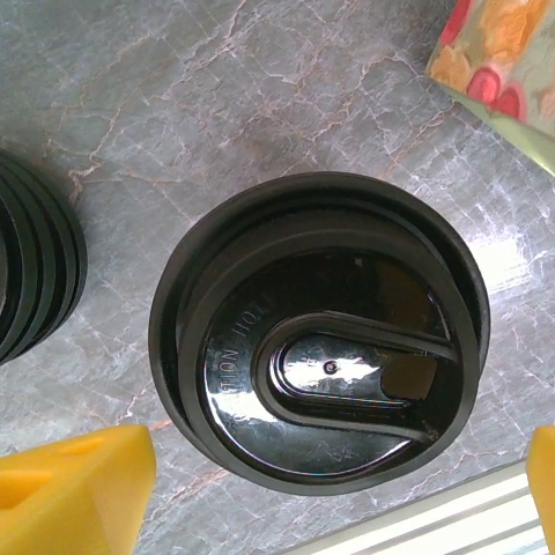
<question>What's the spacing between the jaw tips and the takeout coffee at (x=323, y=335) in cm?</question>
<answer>2.5</answer>
